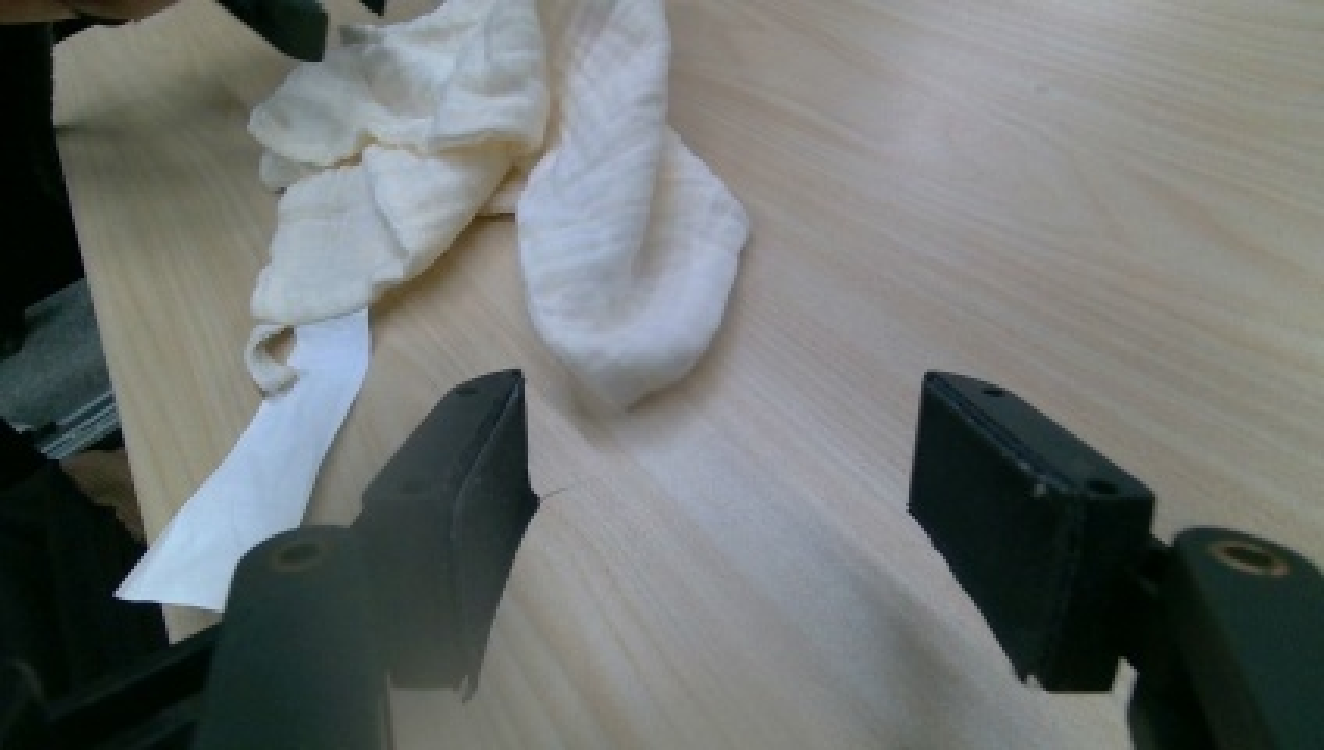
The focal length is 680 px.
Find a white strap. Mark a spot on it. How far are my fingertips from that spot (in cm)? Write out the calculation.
Where the fingertips would meet: pixel (714, 413), depth ≈ 11.2 cm
White strap: pixel (266, 470), depth ≈ 17.7 cm
Forward = object depth − fingertip depth = 17.7 − 11.2 = 6.5 cm
Right of the fingertips ≈ -11.2 cm
Down from the fingertips ≈ 1.9 cm
Distance = √(forward² + right² + down²) = √(6.5² + (-11.2)² + 1.9²) = 13.1 cm
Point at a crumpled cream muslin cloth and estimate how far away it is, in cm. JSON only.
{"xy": [626, 235], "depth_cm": 18.9}
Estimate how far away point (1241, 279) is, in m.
0.15
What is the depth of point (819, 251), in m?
0.19
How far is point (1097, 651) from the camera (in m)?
0.07
